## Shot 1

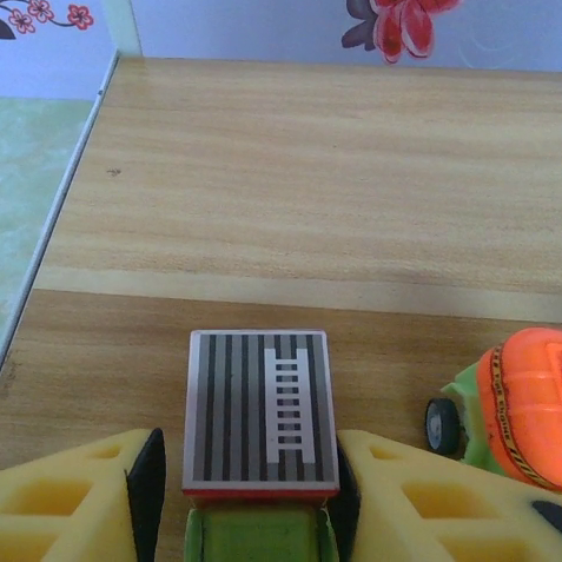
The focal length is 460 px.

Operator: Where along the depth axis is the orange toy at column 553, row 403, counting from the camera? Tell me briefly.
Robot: Roughly 8.2 cm from the viewpoint.
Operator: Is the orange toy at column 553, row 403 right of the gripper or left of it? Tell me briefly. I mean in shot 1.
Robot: Confirmed: right.
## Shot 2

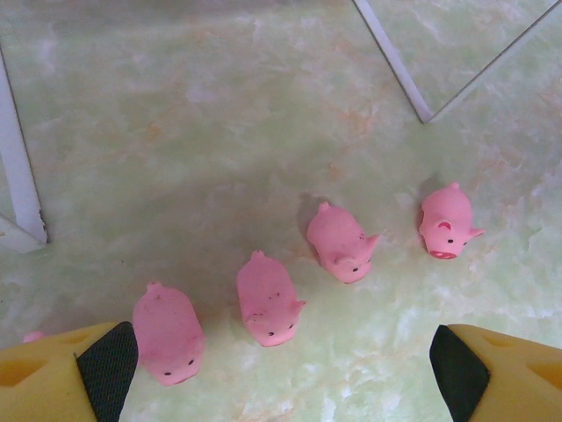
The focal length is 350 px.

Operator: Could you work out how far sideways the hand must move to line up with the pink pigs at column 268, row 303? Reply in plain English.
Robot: 0.9 cm left to line up with the pink pigs at column 268, row 303.
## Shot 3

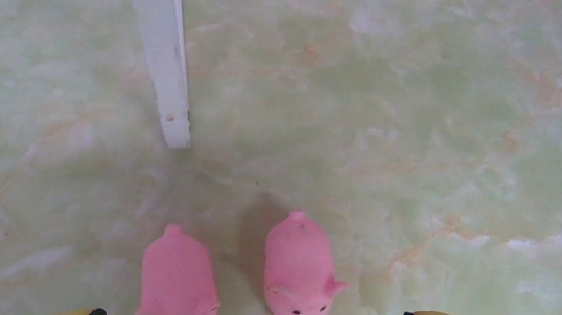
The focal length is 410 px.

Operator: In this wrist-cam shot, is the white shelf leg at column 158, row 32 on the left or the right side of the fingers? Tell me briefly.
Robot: I'd say left.
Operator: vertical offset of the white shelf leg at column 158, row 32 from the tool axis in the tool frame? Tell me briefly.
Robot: Offset is 5.0 cm up.
